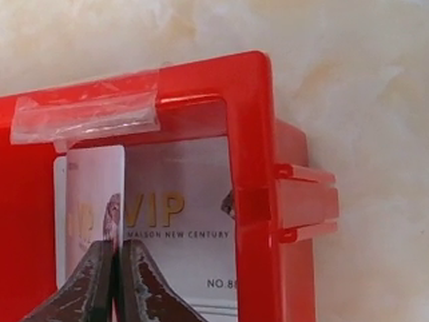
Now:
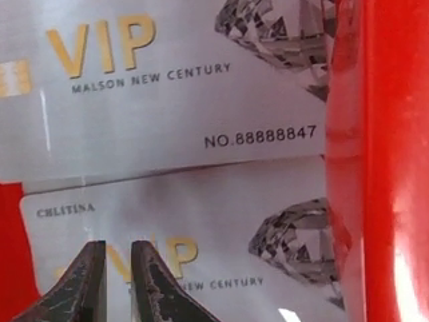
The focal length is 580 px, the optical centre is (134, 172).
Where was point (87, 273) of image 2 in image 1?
on the gripper
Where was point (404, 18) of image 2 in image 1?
[253, 276]
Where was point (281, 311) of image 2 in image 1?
out of view
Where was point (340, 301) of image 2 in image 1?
out of view
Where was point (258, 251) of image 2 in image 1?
out of view
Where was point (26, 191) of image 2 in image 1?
out of view
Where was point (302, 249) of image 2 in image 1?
out of view
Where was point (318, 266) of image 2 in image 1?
out of view
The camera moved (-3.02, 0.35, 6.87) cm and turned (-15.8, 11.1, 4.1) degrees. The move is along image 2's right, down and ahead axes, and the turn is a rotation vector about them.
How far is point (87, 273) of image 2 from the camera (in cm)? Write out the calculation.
In image 1: it moves with the camera, so can't triangulate
Depth ≈ 11.6 cm
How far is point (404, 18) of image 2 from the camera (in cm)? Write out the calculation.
In image 1: (253, 276)
Lens distortion: small
With the camera's turn undone = (253, 276) rotated by (15.8, -11.1, -4.1) degrees = (139, 109)
Disparity in x = 139 - 404 = -265 px
Pixels from centre = 139 - 134 = 5 px
Depth = (focal length · move right - pixels from centre · move ahead) / disparity = (580 · (-3.02) - 5 · 6.87) / (-265) = (-1751.6 - 34.35) / (-265) = -1785.95 / (-265) = 6.7 cm
